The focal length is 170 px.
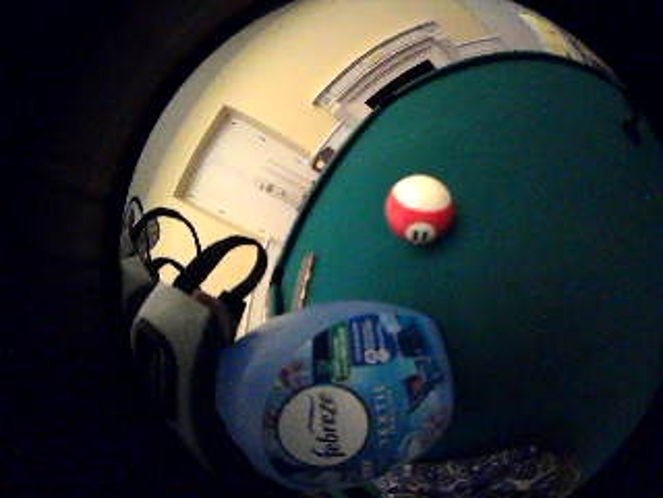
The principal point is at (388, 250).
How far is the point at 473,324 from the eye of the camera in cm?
10.2

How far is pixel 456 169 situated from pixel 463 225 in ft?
0.255

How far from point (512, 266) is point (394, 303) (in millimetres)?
106

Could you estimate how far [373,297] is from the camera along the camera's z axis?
0.573 feet

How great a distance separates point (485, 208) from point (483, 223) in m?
0.015

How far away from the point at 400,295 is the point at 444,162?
0.165 m

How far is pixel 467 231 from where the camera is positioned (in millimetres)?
134

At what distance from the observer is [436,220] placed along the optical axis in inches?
4.74

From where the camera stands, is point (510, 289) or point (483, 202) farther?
point (483, 202)

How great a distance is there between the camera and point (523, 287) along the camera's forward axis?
8.9cm

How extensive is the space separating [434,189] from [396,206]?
31 mm

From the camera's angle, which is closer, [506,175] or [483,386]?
[483,386]

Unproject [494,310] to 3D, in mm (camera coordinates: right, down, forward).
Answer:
(73, 41, 98)

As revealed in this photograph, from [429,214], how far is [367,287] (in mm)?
109

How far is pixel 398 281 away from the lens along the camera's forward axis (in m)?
0.162

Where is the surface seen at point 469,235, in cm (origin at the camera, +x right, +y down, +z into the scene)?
(6.7, -1.3, 13.1)

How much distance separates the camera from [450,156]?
18.4 centimetres

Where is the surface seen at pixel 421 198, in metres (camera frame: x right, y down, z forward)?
(0.024, -0.038, 0.118)

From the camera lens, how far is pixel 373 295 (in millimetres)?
175

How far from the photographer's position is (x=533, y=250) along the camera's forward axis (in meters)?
0.092

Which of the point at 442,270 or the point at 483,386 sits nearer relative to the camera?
the point at 483,386
